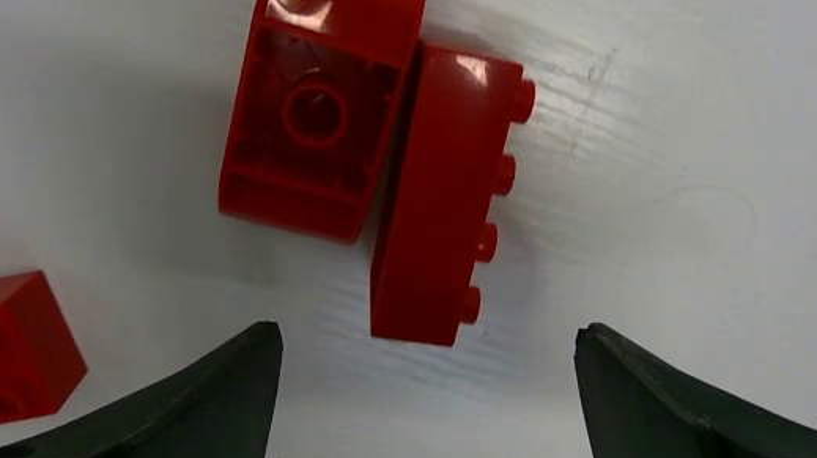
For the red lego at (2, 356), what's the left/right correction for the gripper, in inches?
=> 3.8 in left
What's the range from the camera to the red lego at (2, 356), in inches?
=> about 5.5 in
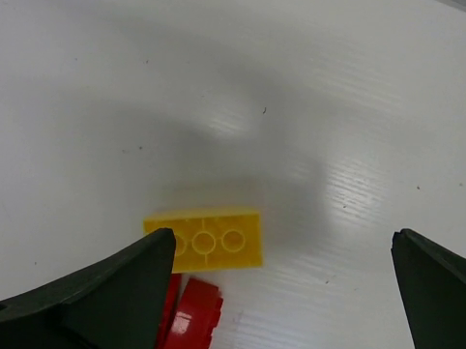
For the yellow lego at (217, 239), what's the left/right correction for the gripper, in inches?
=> 1.4 in left
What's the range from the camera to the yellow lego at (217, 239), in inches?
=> about 8.1 in
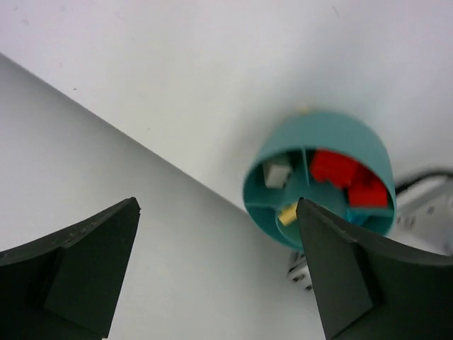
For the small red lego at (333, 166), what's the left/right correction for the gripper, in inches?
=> 3.9 in right
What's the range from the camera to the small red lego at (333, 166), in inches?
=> about 9.6 in
